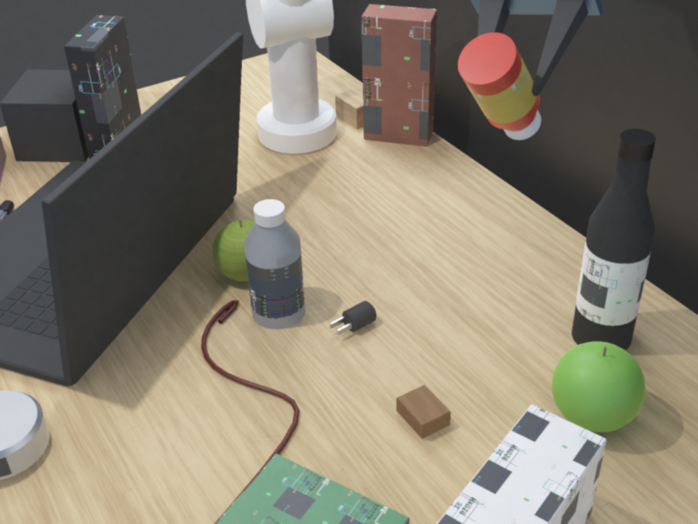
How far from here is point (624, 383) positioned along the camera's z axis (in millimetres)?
804

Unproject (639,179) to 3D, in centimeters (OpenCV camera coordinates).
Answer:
(25.6, -7.3, 82.0)

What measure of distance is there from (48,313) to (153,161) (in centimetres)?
20.7

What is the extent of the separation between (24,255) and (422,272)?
1.492 feet

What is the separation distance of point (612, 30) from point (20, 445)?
73.1cm

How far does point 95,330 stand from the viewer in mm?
916

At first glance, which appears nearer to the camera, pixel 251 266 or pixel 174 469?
pixel 174 469

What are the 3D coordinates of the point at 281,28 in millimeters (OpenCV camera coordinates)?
(-84, -288, 1149)

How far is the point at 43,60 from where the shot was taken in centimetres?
314.2

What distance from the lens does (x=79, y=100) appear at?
3.882 ft

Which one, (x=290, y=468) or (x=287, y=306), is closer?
(x=290, y=468)

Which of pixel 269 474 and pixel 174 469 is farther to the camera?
pixel 174 469

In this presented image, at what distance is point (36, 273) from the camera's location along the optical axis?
1.038 meters

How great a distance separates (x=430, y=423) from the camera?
0.840 meters

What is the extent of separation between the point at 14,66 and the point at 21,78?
2.010 metres

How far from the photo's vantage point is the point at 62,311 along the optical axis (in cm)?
84.1

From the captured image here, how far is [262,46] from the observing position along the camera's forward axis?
117.4 centimetres

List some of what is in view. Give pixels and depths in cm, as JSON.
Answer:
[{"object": "box", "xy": [398, 73], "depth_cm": 120.6}]
